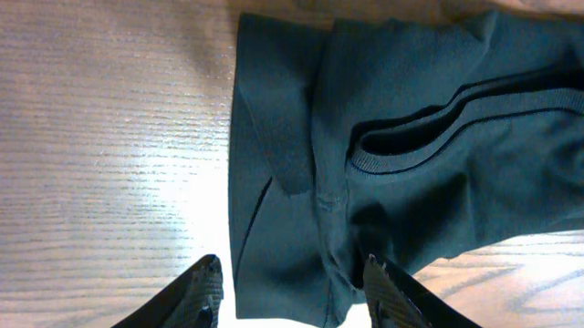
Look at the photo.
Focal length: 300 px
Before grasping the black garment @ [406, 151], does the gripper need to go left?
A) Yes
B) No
B
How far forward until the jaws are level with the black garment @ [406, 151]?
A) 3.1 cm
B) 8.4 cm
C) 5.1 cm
B
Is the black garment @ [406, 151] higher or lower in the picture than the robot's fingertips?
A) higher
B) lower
A
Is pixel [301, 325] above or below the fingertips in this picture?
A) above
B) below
B
